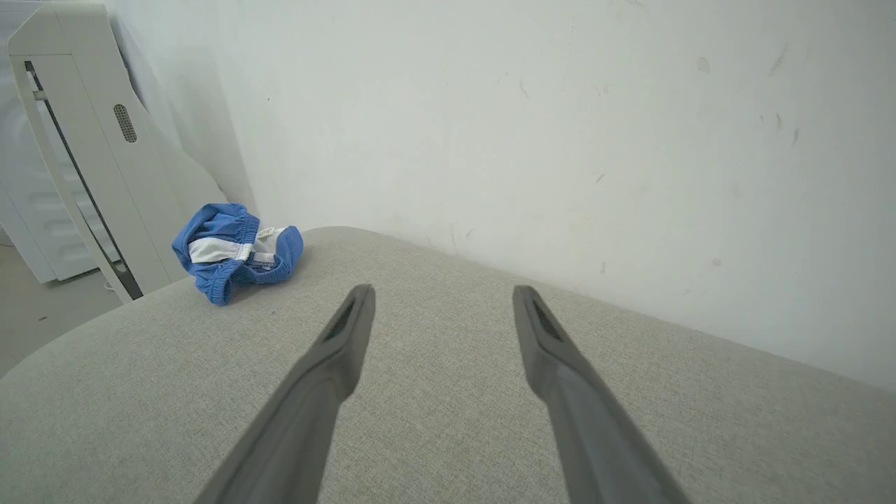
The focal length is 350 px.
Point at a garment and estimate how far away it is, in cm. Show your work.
Position in the image: (232, 254)
Edges: (220, 203), (253, 283)
Apparent size = √((253 - 220)² + (283 - 203)²) = 87 px
Actual size ≈ 11.1 cm
Depth = focal length × actual size / apparent size = 350 × 11.1 / 87 = 44.7 cm
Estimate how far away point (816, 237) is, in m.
0.340
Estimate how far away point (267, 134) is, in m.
0.875
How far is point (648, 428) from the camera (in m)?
0.241
